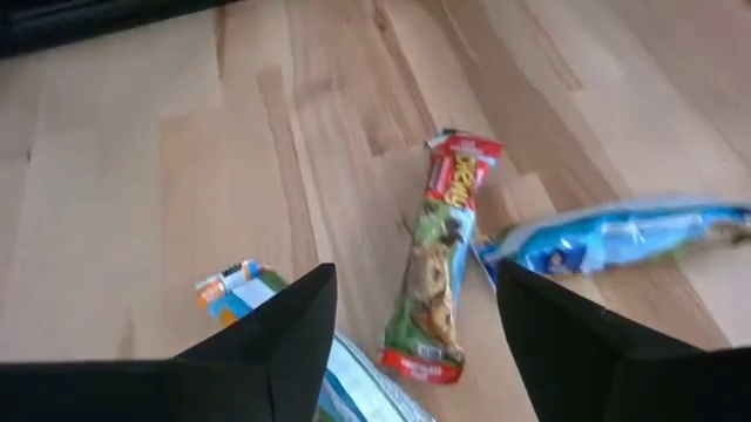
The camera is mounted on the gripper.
After a vertical flip of this frame, where would the blue bar near (x=622, y=239) appear: right or left?
Right.
Looking from the camera, should the label 'the blue bar near (x=622, y=239) is on the left of the red-and-green bar near (x=440, y=264)' be rejected?
Yes.
